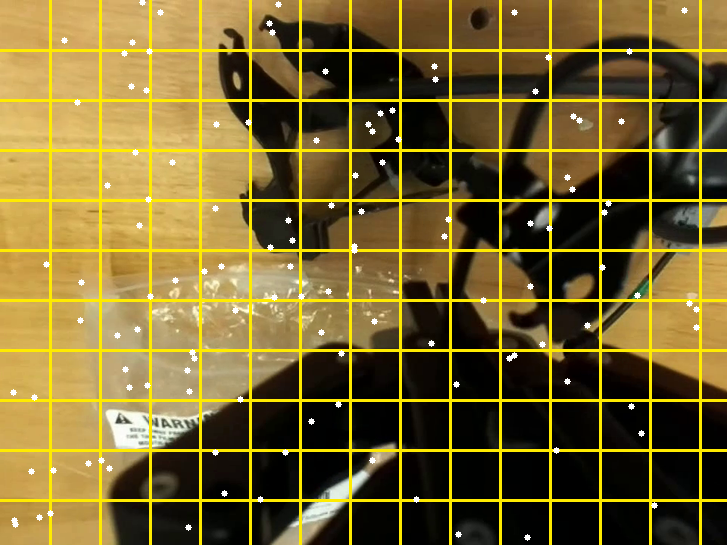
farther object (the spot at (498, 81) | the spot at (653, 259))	The spot at (653, 259)
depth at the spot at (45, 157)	11.0 inches
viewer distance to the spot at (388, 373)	4.9 inches
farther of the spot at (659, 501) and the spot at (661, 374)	The spot at (661, 374)
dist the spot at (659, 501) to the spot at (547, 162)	9.5 inches
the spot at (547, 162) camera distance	11.5 inches
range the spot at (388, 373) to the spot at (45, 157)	9.5 inches
